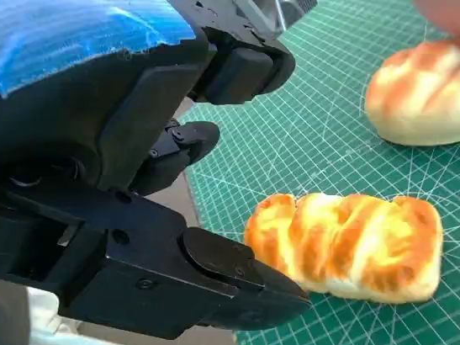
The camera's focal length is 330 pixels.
the long bread width	5.6 centimetres
length (the long bread)	10.3 centimetres
the long bread z distance from camera	16.9 centimetres
